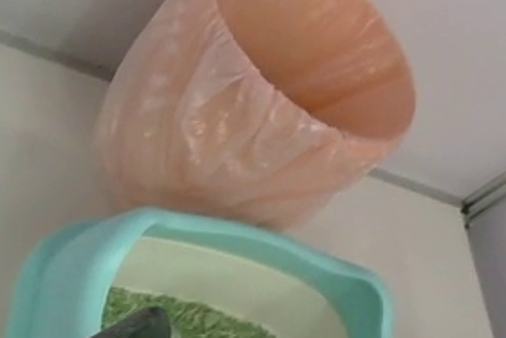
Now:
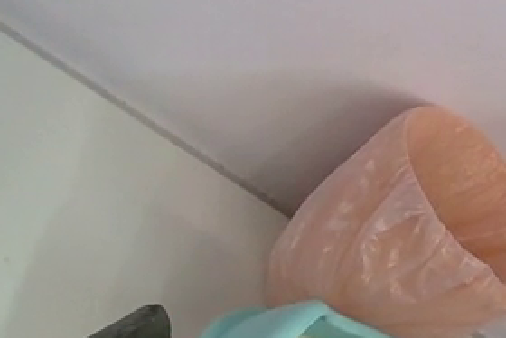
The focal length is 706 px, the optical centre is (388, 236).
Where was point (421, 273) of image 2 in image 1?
[259, 145]
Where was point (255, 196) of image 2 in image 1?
[75, 68]
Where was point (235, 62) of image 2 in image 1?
out of view
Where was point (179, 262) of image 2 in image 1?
out of view
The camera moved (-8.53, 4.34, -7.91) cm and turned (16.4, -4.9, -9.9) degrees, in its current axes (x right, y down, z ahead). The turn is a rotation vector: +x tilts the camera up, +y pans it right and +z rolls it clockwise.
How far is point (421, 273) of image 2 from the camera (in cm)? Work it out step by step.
Match in image 1: (259, 145)
Lens distortion: small
With the camera's turn undone = (259, 145) rotated by (-16.4, 4.9, 9.9) degrees = (321, 332)
Shift in x = 321 - 421 = -100 px
Pixels from centre = 321 - 388 = -67 px
Depth = (focal length × move right - pixels from centre × move ahead) / shift = (706 × (-8.53) - (-67) × (-7.91)) / (-100) = (-6022.18 - 529.97) / (-100) = -6552.15 / (-100) = 65.5 cm
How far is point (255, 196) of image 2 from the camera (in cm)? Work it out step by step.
Match in image 1: (75, 68)
Lens distortion: small
With the camera's turn undone = (75, 68) rotated by (-16.4, 4.9, 9.9) degrees = (168, 232)
Shift in x = 168 - 255 = -87 px
Pixels from centre = 168 - 388 = -220 px
Depth = (focal length × move right - pixels from centre × move ahead) / shift = (706 × (-8.53) - (-220) × (-7.91)) / (-87) = (-6022.18 - 1740.2) / (-87) = -7762.38 / (-87) = 89.2 cm
